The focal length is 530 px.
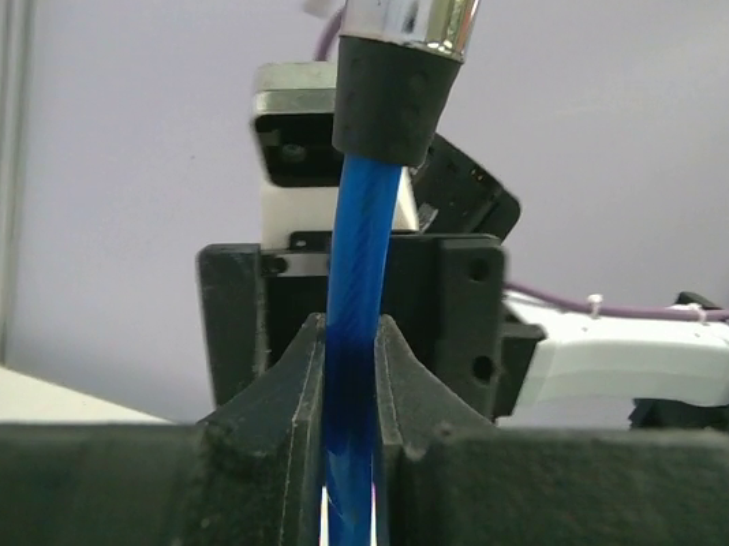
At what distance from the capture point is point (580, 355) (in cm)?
32.5

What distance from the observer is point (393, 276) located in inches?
7.41

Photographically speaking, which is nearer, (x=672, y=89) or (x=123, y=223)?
(x=672, y=89)

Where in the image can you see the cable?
(355, 265)

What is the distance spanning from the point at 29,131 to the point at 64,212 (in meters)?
0.12

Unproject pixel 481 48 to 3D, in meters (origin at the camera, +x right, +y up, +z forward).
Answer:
(0.133, 0.256, 0.597)

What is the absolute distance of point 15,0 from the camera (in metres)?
0.63

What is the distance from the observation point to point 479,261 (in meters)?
0.18

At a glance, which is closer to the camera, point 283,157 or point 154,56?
point 283,157

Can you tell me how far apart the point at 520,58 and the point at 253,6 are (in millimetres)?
321

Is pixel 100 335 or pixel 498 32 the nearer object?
pixel 498 32

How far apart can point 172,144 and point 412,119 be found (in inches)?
26.16

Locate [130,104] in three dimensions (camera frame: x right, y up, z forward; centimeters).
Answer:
(-30.5, 22.0, 68.0)

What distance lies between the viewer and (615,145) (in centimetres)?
61.5

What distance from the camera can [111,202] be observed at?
0.73 metres

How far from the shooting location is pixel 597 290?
677mm

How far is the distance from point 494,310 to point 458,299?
1.3 centimetres

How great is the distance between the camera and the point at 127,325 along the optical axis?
79.6 cm
